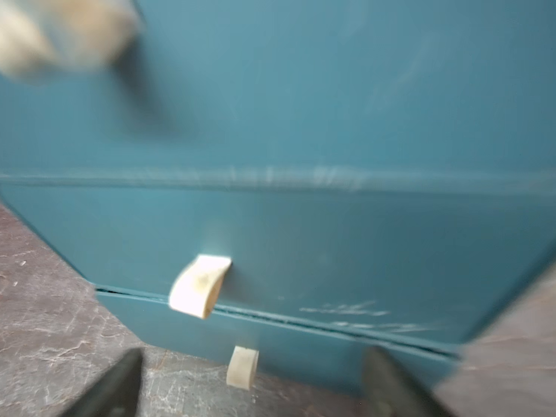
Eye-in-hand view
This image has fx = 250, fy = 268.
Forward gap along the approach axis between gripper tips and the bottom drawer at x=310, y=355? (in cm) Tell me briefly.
2.5 centimetres.
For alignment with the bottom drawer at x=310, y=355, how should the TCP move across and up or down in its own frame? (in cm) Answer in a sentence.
You'd move 3.1 centimetres right and 2.9 centimetres down.
